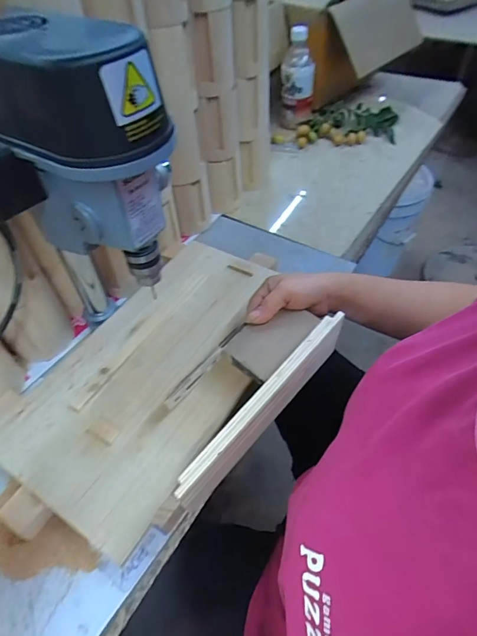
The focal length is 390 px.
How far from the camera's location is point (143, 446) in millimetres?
407

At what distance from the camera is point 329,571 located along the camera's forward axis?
203 millimetres

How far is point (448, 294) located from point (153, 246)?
31.8 cm

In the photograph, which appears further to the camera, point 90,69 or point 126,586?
point 126,586

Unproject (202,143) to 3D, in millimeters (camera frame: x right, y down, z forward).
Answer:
(-56, -269, 605)

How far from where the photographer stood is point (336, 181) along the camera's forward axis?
0.776 metres

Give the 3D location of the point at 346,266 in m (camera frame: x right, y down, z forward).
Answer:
(0.173, -0.083, 0.630)

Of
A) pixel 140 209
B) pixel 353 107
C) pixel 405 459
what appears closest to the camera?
pixel 405 459

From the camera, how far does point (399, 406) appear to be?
23.4 centimetres

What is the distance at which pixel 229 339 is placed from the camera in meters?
0.424

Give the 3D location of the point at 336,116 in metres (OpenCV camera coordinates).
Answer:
(0.226, -0.464, 0.907)

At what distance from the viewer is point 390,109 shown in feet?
3.073

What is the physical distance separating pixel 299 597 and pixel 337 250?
52.1cm

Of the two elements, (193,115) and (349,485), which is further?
(193,115)

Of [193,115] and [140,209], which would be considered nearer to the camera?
[140,209]

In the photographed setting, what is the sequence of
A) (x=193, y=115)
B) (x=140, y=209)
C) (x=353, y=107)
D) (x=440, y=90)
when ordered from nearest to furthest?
(x=140, y=209) < (x=193, y=115) < (x=353, y=107) < (x=440, y=90)

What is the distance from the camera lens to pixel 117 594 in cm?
35.0

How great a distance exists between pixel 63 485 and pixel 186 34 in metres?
0.562

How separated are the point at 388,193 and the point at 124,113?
2.050ft

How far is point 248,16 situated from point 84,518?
28.15 inches

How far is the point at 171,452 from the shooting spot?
1.313 feet

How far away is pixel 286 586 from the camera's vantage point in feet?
0.762

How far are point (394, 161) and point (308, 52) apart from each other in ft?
0.993
